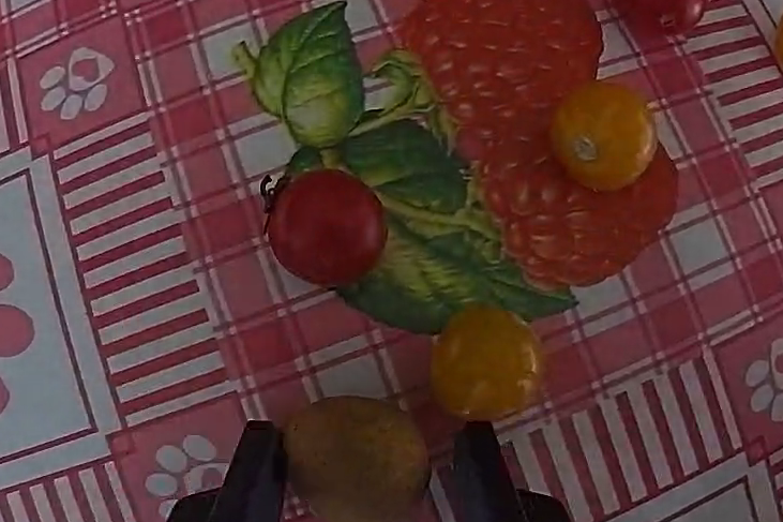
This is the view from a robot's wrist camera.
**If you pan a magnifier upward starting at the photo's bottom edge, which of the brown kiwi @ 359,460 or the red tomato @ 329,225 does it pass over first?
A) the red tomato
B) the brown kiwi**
B) the brown kiwi

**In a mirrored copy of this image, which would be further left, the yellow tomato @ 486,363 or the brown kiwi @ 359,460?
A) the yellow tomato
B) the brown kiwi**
A) the yellow tomato

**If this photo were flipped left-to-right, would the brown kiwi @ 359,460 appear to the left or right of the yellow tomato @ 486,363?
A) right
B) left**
A) right

